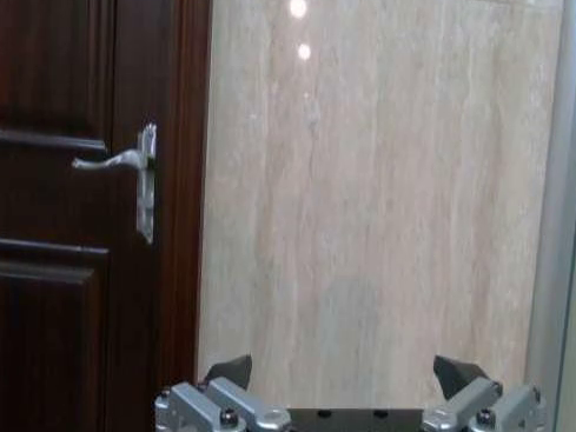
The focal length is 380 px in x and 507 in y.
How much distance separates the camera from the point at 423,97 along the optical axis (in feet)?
1.83

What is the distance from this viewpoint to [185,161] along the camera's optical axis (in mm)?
560

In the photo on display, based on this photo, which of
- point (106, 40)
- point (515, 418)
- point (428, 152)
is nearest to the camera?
point (515, 418)

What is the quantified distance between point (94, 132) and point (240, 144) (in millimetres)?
285

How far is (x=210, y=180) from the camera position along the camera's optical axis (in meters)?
0.58

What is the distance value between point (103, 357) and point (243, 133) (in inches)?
15.96

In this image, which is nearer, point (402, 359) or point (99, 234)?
point (402, 359)

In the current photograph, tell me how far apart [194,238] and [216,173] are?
0.08m

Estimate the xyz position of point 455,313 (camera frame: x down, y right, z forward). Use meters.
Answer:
(0.114, 0.260, 0.563)

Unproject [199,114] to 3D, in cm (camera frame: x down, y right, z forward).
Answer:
(-10.7, -12.3, 55.7)

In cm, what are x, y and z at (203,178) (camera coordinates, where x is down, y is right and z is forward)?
(-4.0, -12.1, 56.4)

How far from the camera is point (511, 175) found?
55.4 cm

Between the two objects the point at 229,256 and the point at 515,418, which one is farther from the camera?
the point at 229,256

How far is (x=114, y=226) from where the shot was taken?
27.18 inches

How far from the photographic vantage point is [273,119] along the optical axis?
0.57 m

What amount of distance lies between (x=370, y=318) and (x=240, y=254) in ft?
0.69

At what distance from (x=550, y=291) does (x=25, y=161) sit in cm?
87.1

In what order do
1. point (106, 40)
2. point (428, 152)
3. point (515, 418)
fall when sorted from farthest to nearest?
1. point (106, 40)
2. point (428, 152)
3. point (515, 418)

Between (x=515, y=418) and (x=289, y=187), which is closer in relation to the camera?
(x=515, y=418)

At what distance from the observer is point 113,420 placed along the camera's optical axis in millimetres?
703

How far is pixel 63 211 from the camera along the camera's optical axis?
69.6cm

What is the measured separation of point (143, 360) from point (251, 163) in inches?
13.65

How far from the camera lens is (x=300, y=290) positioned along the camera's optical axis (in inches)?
22.70
